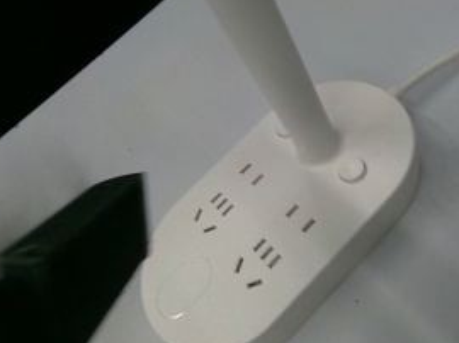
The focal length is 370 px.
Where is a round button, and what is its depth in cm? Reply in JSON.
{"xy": [182, 291], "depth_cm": 19.3}
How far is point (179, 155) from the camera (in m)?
0.30
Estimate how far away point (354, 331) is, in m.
0.18
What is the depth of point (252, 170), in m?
0.22
